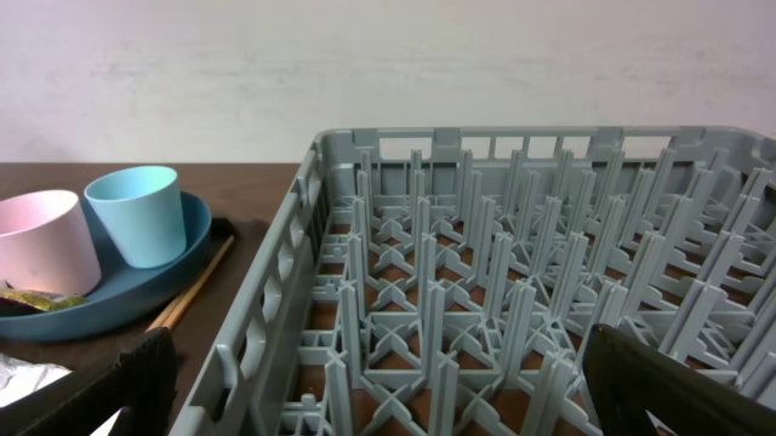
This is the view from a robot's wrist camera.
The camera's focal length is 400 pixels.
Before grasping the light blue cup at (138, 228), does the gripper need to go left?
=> Yes
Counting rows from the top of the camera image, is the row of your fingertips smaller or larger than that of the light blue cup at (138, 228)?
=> Larger
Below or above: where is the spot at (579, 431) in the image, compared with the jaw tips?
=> Below
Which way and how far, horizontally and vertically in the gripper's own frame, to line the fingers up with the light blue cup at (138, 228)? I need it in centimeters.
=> 22.0 cm to the left, 8.3 cm down
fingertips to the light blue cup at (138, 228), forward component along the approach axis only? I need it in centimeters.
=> 23.8 cm
